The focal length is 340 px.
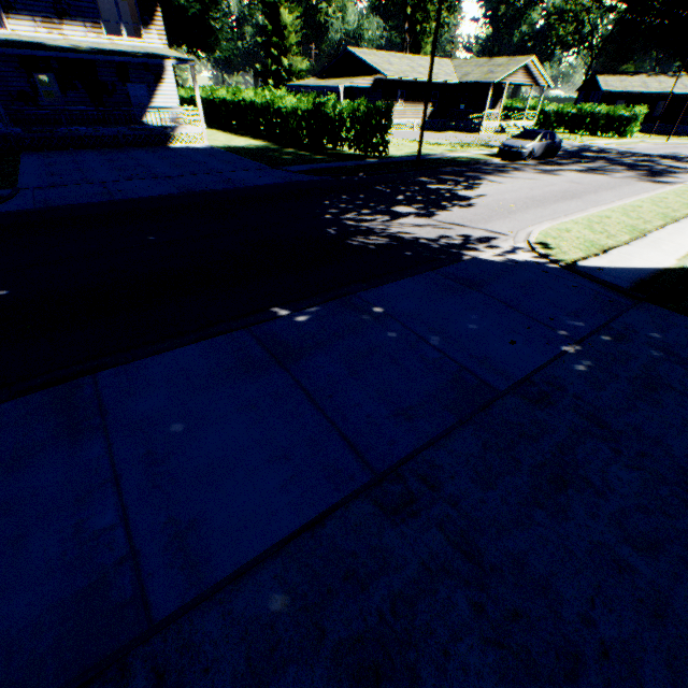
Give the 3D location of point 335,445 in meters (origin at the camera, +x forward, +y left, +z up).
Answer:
(3.75, 0.09, -1.11)

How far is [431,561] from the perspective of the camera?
9.42 feet

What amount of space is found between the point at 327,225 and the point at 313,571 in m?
8.94

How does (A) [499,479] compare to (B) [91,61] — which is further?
(B) [91,61]

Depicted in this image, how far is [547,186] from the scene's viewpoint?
51.1 ft

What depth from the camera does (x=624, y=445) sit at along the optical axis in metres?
3.91

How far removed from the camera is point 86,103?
890 inches

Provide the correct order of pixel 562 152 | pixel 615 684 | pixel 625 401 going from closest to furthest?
pixel 615 684 → pixel 625 401 → pixel 562 152

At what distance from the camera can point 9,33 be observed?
19.4 meters

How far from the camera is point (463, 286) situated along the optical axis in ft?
22.7

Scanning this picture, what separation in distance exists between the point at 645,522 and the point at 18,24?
33.2 m

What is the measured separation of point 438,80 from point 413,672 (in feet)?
145

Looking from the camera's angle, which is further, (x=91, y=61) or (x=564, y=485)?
(x=91, y=61)

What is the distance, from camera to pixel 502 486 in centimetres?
345

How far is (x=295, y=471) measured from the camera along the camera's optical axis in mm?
3484

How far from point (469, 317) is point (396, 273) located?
207 centimetres

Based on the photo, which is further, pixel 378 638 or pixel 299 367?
pixel 299 367

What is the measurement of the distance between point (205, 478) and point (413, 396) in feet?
8.38

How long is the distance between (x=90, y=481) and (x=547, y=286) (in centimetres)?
798

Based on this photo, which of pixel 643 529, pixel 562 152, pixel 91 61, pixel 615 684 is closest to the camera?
pixel 615 684

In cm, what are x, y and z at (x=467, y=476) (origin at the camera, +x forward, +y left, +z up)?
(353, -126, -136)

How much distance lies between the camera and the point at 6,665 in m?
2.27

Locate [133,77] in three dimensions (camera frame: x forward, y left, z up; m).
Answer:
(23.33, 14.25, 18.04)
